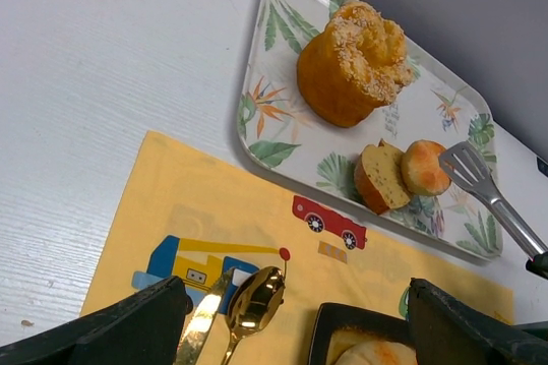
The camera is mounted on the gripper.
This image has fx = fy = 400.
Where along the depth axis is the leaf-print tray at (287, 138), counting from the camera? Roughly 42.9 centimetres.
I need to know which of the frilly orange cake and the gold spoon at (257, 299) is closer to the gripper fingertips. The gold spoon.
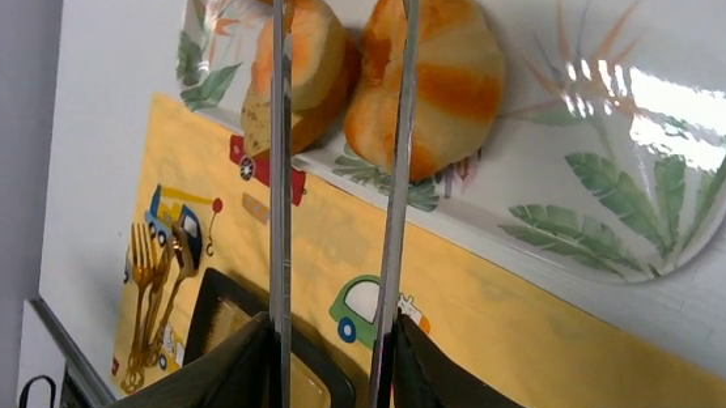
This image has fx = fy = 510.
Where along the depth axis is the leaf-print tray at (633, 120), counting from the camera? Roughly 23.8 centimetres.
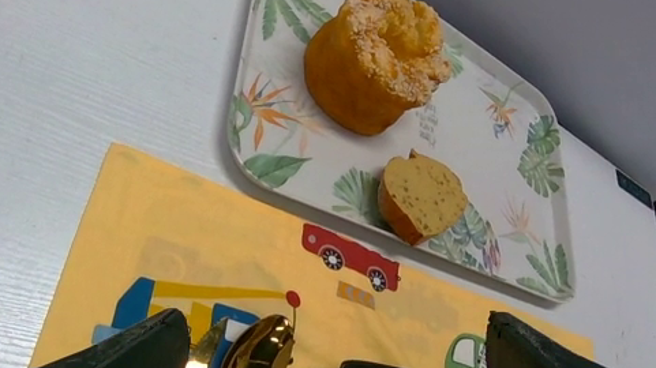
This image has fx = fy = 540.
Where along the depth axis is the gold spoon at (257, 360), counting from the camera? Roughly 34.8 centimetres.
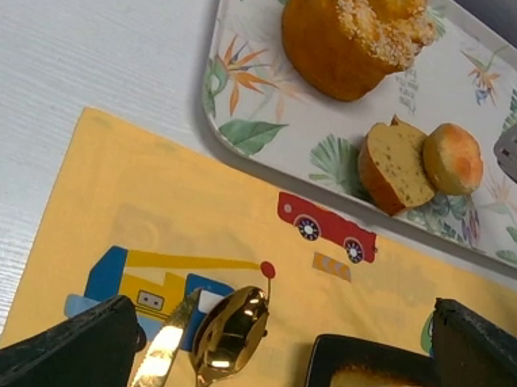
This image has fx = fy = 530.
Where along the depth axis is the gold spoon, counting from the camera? Roughly 33.6 centimetres.
